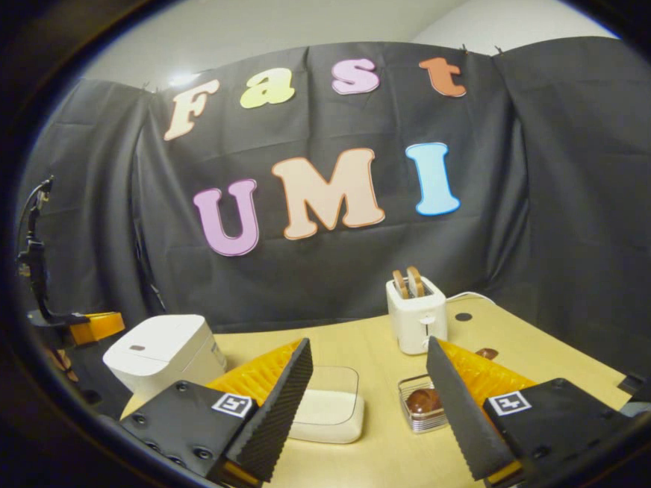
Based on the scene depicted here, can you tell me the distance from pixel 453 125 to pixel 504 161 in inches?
10.62

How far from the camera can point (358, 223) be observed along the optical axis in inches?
32.62

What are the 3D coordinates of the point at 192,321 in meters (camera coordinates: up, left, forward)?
(-0.203, 0.328, 0.479)

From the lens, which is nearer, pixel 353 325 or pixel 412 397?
pixel 412 397

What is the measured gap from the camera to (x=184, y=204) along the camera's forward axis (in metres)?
0.834

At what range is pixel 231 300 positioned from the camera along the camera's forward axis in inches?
34.27

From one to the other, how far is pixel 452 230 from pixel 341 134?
1.886 feet

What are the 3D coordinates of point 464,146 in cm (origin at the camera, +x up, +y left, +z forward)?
(44.8, -52.7, 74.7)

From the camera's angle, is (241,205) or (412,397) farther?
(241,205)

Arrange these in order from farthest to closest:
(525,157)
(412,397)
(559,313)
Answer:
(525,157)
(559,313)
(412,397)

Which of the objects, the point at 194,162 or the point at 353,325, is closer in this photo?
the point at 353,325

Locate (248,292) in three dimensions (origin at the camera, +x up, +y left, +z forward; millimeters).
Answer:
(-208, 300, 868)

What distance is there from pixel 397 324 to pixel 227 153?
872mm

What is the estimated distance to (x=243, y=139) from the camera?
0.788 m

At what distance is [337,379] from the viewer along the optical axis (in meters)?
0.468

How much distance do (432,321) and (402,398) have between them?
223 mm

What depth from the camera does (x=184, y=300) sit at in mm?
870

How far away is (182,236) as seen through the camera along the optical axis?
2.779 feet

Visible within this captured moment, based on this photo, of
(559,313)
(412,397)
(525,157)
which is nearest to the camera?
(412,397)

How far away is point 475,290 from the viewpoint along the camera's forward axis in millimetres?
782

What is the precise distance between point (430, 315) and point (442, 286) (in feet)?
1.249

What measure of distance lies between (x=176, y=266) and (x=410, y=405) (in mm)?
974

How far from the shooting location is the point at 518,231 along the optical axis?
734 millimetres
